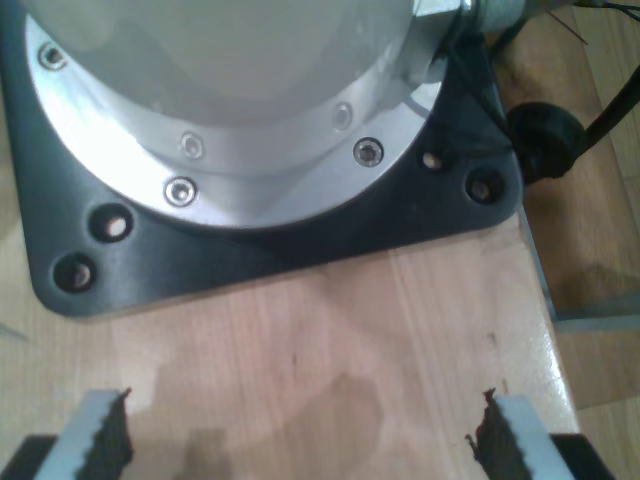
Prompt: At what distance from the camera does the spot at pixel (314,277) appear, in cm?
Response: 18.3 cm

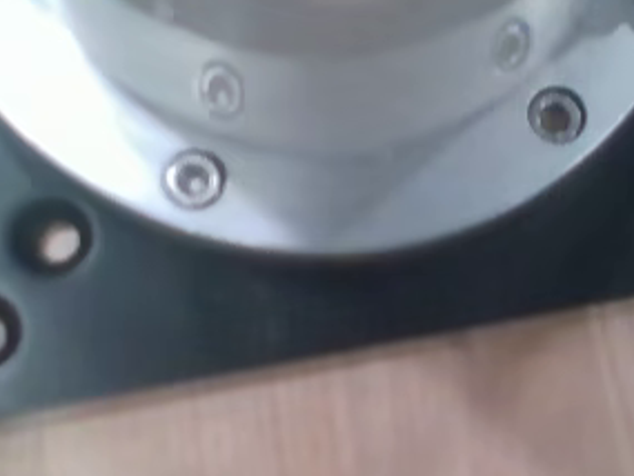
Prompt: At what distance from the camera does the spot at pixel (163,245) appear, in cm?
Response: 20.7 cm

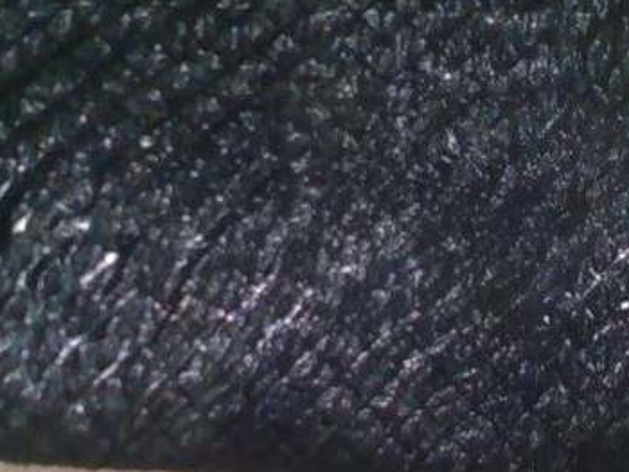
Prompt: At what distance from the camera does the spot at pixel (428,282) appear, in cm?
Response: 24.6 cm

